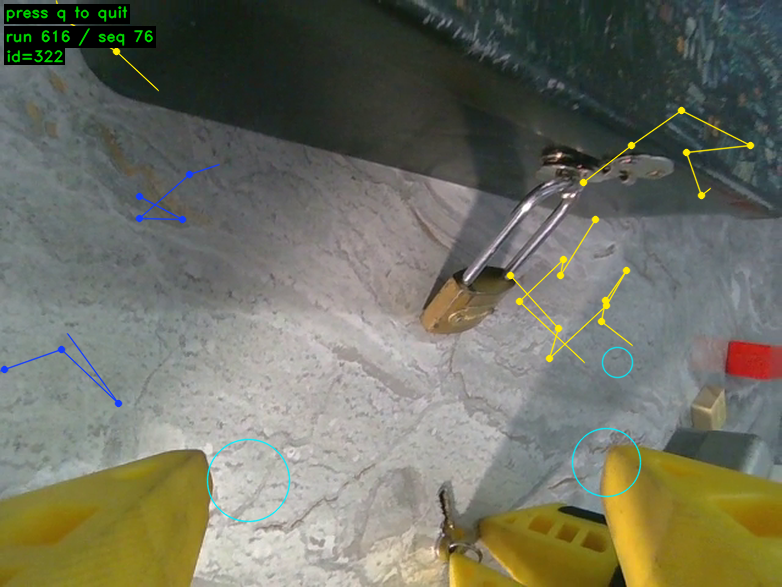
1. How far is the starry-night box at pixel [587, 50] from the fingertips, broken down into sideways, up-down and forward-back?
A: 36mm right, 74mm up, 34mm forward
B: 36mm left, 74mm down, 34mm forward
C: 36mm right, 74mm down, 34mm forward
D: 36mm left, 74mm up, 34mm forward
A
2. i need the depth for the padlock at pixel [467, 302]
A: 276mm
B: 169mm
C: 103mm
B
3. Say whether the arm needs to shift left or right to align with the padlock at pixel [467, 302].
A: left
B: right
B
